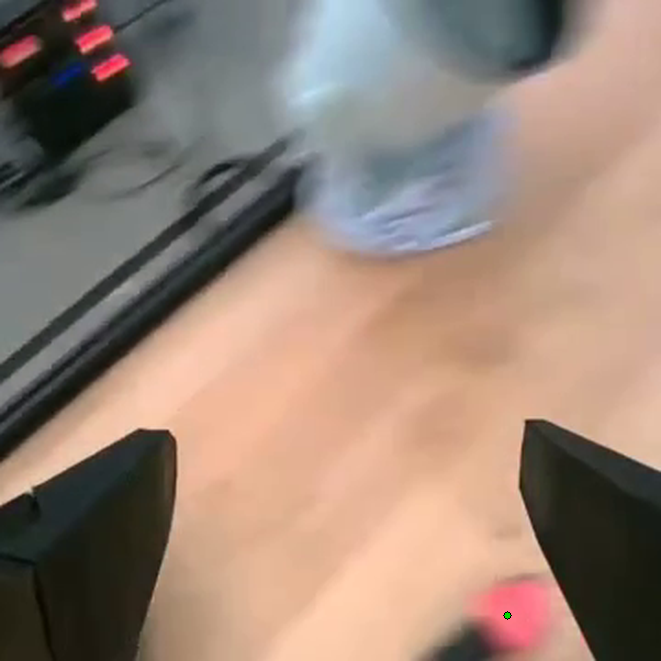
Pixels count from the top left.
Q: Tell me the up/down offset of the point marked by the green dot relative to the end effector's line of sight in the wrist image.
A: Jog 0.131 m down.
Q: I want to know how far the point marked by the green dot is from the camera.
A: Roughly 0.237 m from the viewpoint.
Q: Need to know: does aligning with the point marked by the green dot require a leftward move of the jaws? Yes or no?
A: no
